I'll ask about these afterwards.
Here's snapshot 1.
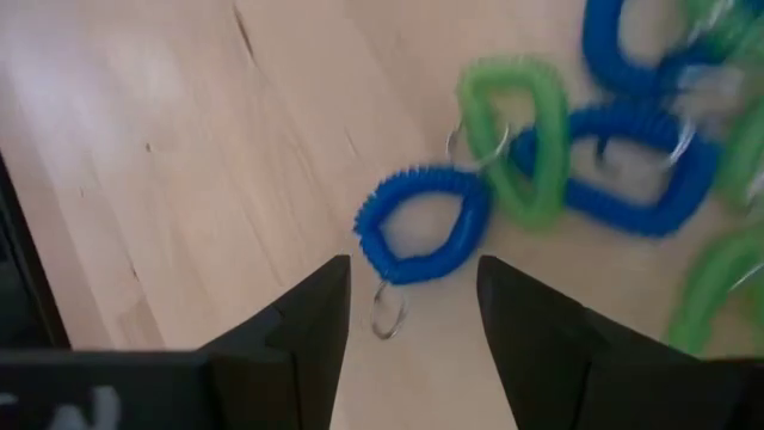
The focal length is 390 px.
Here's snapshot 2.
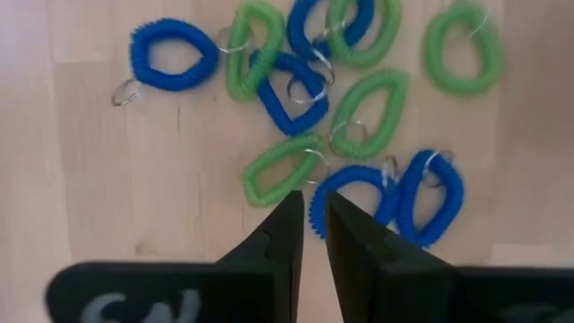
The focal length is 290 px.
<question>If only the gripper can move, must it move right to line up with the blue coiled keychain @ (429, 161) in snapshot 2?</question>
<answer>Yes</answer>
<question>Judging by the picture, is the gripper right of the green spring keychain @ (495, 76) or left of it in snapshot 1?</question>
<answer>Left</answer>
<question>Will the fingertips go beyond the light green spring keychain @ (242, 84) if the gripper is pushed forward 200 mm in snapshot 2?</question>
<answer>Yes</answer>
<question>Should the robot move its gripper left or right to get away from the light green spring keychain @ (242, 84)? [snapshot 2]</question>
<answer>Right</answer>
